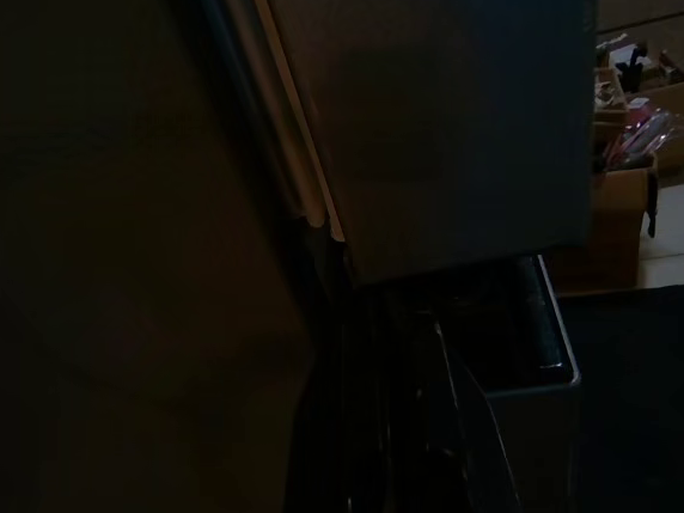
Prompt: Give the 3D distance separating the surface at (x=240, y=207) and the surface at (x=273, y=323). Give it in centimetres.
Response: Somewhere around 2.5 cm.

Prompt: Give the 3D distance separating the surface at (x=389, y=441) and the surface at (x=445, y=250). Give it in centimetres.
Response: Somewhere around 3.2 cm.

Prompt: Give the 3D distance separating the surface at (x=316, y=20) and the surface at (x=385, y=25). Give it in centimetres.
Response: Somewhere around 1.0 cm.

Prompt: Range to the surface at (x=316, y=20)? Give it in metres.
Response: Estimated at 0.067 m.

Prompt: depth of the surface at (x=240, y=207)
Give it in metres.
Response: Approximately 0.089 m.

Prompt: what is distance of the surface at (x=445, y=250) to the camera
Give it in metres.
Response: About 0.082 m from the camera.

